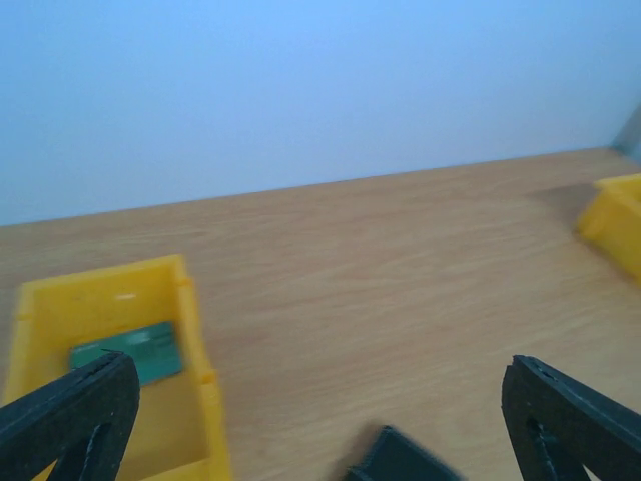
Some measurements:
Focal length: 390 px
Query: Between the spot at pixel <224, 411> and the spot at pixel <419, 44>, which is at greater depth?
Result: the spot at pixel <419, 44>
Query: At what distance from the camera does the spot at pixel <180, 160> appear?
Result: 47 centimetres
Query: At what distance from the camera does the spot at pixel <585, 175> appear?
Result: 67 centimetres
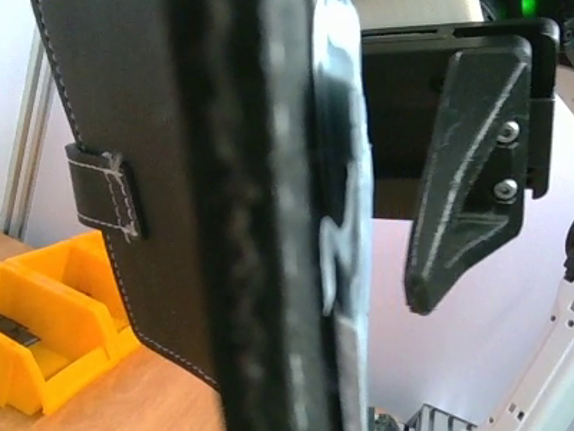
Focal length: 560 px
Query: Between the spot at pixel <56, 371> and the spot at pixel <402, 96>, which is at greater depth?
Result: the spot at pixel <56, 371>
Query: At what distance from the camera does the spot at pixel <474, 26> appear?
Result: 18 centimetres
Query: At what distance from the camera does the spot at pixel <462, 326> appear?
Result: 80 centimetres
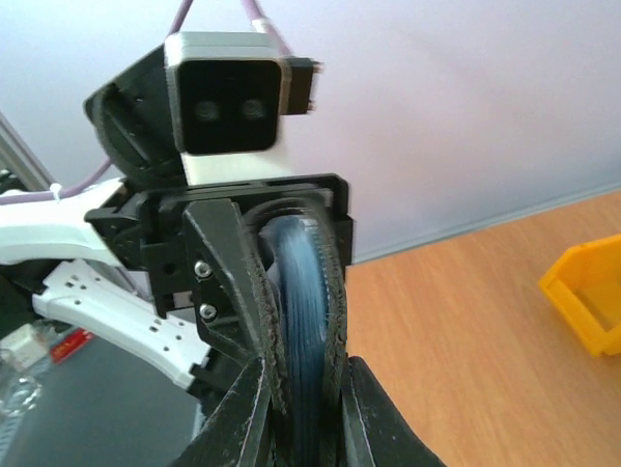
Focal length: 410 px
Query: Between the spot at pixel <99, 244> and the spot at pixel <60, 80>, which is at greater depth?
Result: the spot at pixel <60, 80>
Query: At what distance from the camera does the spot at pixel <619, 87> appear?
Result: 65 centimetres
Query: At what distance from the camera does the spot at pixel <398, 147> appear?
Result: 68 centimetres
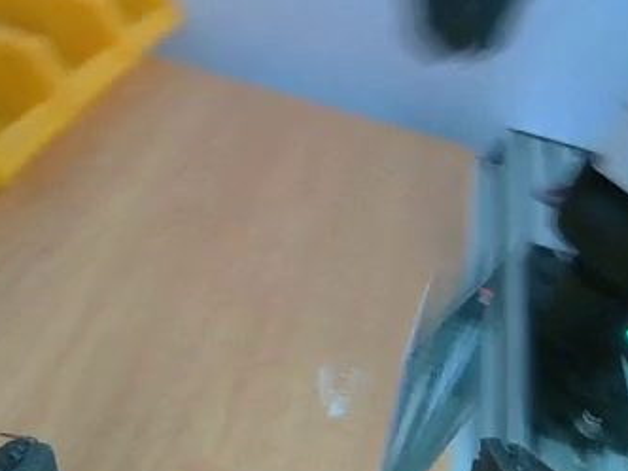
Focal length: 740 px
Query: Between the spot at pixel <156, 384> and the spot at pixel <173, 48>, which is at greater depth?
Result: the spot at pixel <173, 48>
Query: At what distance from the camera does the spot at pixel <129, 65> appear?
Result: 70 centimetres
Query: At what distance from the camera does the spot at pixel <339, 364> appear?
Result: 49 centimetres
